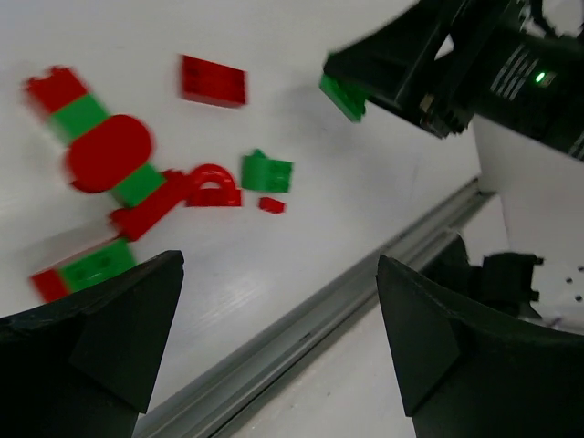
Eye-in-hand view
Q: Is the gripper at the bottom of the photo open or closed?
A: It is open, with a wide gap between its two black fingers.
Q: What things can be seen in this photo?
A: Toy blocks, a metal rail, black robot parts, a pale table
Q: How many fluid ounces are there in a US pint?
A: There are 16 US fluid ounces in a US pint.
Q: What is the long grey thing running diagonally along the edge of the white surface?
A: A metal rail
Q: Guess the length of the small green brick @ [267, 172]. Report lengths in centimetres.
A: 5.0
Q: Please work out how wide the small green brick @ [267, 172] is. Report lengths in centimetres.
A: 3.5
